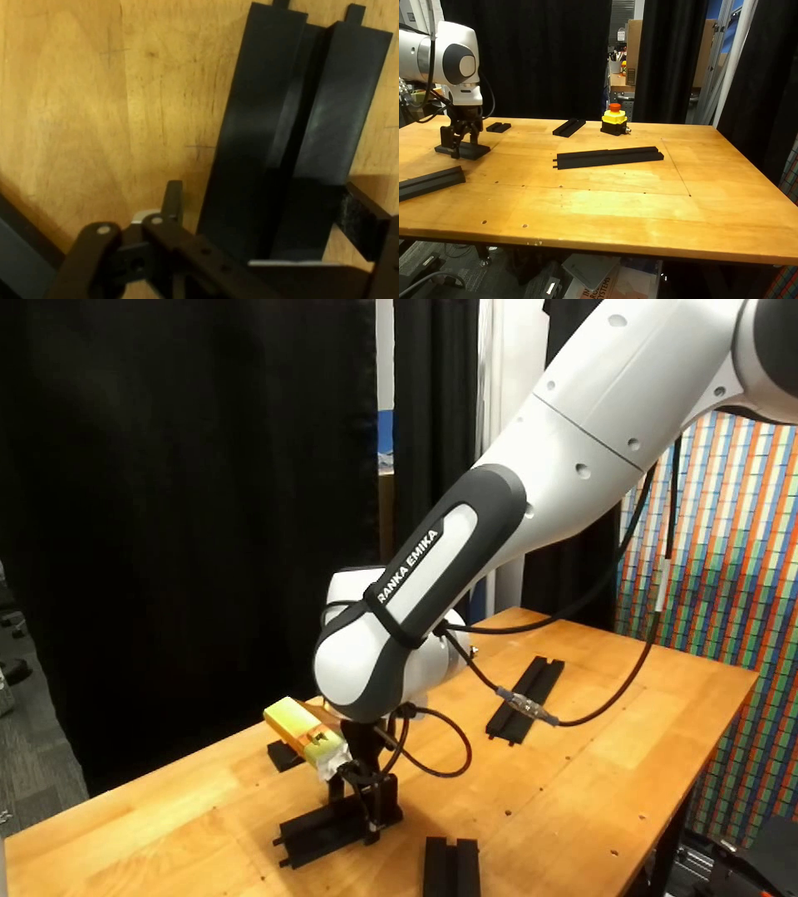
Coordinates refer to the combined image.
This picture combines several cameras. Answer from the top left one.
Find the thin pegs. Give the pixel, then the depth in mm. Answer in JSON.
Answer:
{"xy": [354, 14], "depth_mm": 148}

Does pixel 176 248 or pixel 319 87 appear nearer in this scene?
pixel 176 248

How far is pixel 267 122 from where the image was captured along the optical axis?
0.482ft

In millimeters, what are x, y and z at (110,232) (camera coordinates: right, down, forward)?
(-31, 28, 106)

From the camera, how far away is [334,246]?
168mm

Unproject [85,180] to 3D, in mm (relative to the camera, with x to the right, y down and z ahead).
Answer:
(-61, 17, 166)

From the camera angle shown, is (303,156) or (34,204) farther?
(34,204)

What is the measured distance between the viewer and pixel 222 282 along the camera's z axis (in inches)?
3.09

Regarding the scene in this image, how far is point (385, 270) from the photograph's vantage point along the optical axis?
3.24 inches

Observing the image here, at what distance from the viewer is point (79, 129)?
162 millimetres

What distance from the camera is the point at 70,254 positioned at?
0.095 m

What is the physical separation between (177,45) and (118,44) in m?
0.029

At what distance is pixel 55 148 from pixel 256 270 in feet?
0.419

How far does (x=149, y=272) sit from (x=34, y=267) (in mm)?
81

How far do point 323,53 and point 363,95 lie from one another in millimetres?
27

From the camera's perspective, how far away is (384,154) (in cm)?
15.9

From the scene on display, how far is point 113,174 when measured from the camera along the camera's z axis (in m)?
0.165

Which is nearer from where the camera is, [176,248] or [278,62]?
[176,248]
